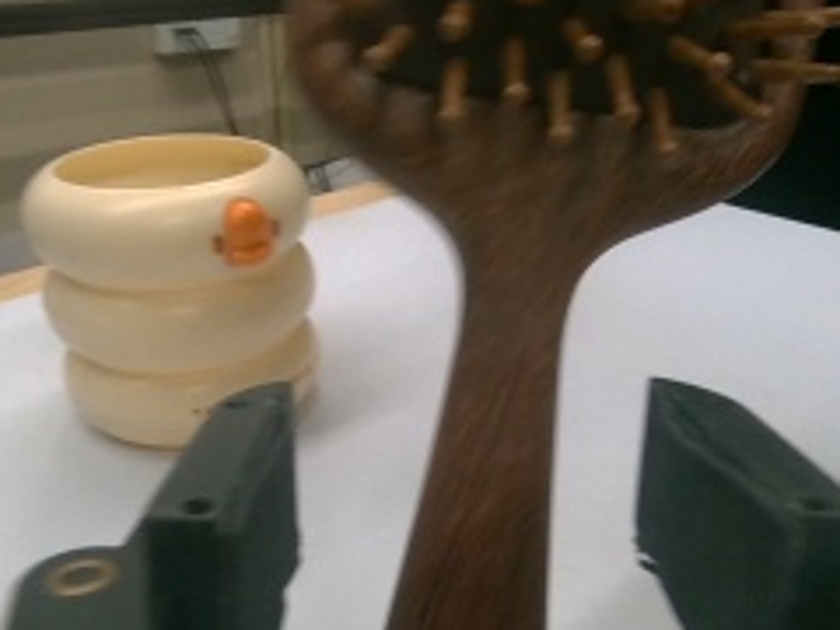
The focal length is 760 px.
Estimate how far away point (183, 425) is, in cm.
28.1
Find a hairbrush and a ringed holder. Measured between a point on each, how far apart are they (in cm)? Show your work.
Hairbrush: pixel (491, 463), depth ≈ 12.1 cm
Ringed holder: pixel (169, 292), depth ≈ 26.0 cm
Gap across the image ≈ 10.3 cm
Depth gap = 26.0 - 12.1 = 13.9 cm
Distance = √(gap across the image² + depth gap²) = √(10.3² + 13.9²) = 17.3 cm
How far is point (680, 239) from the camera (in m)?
0.48
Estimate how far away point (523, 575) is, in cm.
12.2
